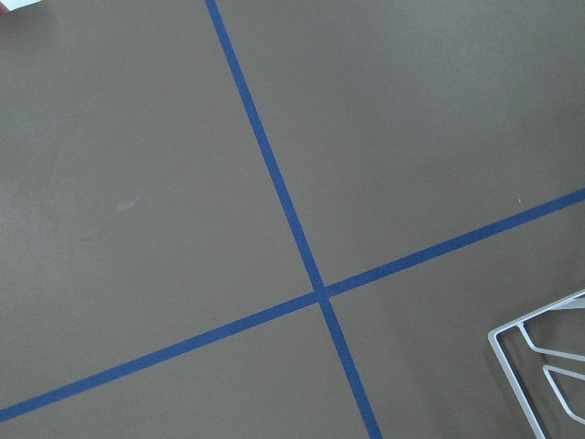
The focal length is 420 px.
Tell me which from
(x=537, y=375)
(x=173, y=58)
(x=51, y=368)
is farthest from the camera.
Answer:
(x=173, y=58)

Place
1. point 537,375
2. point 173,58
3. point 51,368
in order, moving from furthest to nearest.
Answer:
1. point 173,58
2. point 51,368
3. point 537,375

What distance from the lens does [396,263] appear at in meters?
0.380

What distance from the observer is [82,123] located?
42.7cm

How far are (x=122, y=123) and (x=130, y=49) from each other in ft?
0.275

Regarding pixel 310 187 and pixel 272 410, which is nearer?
pixel 272 410

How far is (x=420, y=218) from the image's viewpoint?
388 mm

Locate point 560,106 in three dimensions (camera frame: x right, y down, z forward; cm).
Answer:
(25.7, -11.0, 40.5)

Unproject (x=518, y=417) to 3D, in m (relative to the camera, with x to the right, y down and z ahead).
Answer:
(0.185, 0.161, 0.346)

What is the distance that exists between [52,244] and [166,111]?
168mm

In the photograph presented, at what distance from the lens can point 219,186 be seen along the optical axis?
0.405 m

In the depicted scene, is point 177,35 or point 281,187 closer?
point 281,187

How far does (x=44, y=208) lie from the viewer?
0.409 metres

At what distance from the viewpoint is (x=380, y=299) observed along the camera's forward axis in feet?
1.226

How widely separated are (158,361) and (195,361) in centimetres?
3.2

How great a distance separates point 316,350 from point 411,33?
1.066ft

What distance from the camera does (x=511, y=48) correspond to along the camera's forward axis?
1.382 feet

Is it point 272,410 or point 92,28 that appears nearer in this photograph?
point 272,410

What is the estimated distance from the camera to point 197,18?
0.447 m

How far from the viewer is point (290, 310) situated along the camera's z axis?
0.376 meters

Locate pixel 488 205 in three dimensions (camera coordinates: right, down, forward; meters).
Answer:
(0.179, -0.015, 0.387)

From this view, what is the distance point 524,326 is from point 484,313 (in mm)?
33

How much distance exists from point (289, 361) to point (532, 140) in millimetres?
304
